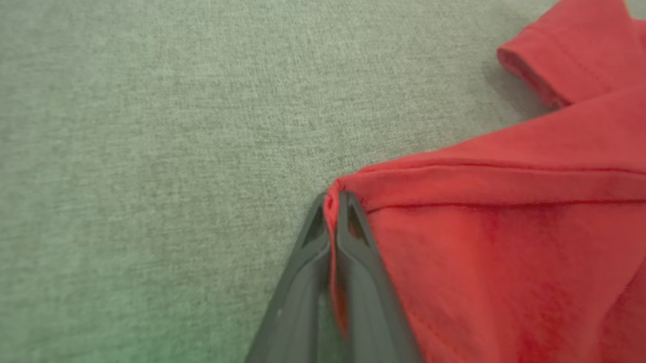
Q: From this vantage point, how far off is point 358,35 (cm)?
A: 11.6 cm
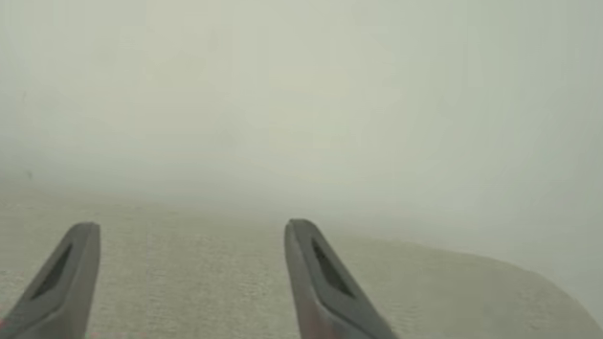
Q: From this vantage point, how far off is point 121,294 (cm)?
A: 26.4 cm
